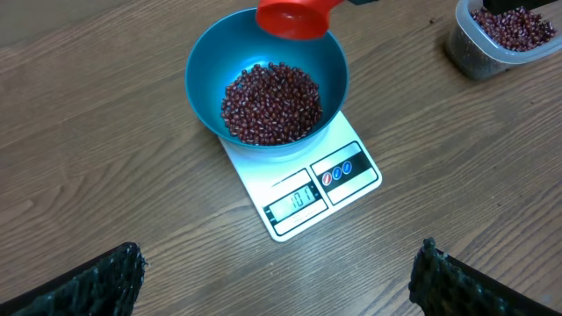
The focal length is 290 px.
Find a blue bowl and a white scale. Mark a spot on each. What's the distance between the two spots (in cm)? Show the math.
Blue bowl: pixel (234, 46), depth ≈ 34.1 cm
White scale: pixel (305, 178), depth ≈ 34.1 cm
Offset in the image plane ≈ 17.9 cm
Depth offset = 34.1 - 34.1 = 0.0 cm
Straight-line distance = √(offset in the image plane² + depth offset²) = √(17.9² + 0.0²) = 17.9 cm
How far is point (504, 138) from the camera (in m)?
0.38
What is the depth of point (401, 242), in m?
0.34
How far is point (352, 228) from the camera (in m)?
0.34
